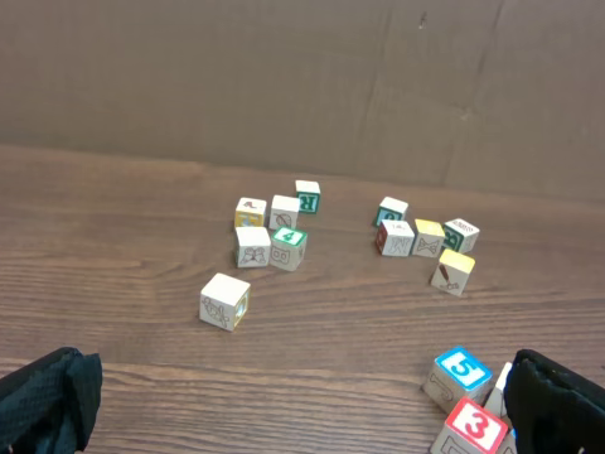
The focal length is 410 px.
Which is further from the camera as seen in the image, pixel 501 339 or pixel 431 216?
pixel 431 216

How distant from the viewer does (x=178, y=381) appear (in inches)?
10.95

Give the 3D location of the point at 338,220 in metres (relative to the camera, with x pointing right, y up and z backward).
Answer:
(0.044, 0.009, -0.515)

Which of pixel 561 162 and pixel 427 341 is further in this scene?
pixel 561 162

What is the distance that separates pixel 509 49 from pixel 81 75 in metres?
0.59

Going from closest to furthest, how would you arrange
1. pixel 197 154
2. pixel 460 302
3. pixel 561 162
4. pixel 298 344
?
pixel 298 344 < pixel 460 302 < pixel 197 154 < pixel 561 162

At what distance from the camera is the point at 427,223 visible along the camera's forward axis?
18.57 inches

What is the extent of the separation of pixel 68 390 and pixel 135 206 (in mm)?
421

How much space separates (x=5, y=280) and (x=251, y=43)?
403mm

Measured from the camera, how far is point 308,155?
626 mm

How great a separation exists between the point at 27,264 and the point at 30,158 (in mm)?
256

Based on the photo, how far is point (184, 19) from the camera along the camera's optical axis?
526 mm

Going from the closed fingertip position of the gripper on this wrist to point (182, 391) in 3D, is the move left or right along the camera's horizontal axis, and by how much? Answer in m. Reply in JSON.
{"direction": "left", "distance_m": 0.077}

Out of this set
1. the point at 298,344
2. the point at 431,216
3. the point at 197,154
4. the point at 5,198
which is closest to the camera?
the point at 298,344

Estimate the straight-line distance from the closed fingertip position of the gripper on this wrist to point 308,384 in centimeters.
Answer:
21.5

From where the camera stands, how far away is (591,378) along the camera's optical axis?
0.34 meters

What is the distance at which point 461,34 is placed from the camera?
555 mm

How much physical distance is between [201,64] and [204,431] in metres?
0.47

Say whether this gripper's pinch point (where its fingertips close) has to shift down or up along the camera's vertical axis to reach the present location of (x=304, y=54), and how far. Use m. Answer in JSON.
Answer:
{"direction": "up", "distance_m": 0.267}

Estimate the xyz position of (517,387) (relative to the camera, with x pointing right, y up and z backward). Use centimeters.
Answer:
(4.7, -3.5, -9.0)

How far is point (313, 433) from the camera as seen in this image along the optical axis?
10.32 inches

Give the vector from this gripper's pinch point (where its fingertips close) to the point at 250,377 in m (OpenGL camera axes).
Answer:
(-0.033, -0.074, -0.196)

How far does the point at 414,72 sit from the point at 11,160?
55.9 centimetres

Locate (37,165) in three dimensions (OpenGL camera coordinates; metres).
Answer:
(-0.350, 0.080, -0.523)

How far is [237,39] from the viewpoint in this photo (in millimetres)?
541

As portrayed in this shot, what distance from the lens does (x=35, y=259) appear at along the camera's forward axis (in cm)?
36.4

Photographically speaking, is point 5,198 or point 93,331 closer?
point 93,331
